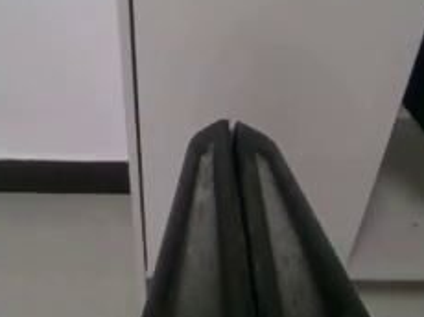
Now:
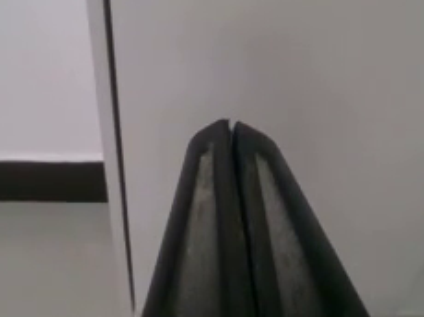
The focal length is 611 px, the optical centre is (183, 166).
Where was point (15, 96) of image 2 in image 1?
[54, 109]
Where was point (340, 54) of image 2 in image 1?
[287, 94]
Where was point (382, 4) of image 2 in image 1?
[312, 65]
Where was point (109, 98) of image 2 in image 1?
[140, 121]
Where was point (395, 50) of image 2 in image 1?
[323, 92]
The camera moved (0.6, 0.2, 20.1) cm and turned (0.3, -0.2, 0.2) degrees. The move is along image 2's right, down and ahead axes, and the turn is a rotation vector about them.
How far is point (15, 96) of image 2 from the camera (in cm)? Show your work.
In image 1: (54, 109)
Lens distortion: small
Corrected for the turn = (54, 109) rotated by (-0.3, 0.2, -0.2) degrees = (56, 113)
Parallax in x = 56 - 15 = 41 px
Pixels from centre = 56 - 183 = -127 px
Depth = (focal length * move right - pixels from centre * move ahead) / parallax = (611 * 0.6 - (-127) * 20.1) / 41 = (366.6 - (-2552.7)) / 41 = 2919.3 / 41 = 71.2 cm
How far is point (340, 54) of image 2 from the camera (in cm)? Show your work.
In image 1: (287, 94)
Lens distortion: small
Corrected for the turn = (287, 94) rotated by (-0.3, 0.2, -0.2) degrees = (289, 97)
Parallax in x = 289 - 340 = -51 px
Pixels from centre = 289 - 183 = 106 px
Depth = (focal length * move right - pixels from centre * move ahead) / parallax = (611 * 0.6 - 106 * 20.1) / (-51) = (366.6 - 2130.6) / (-51) = -1764 / (-51) = 34.6 cm
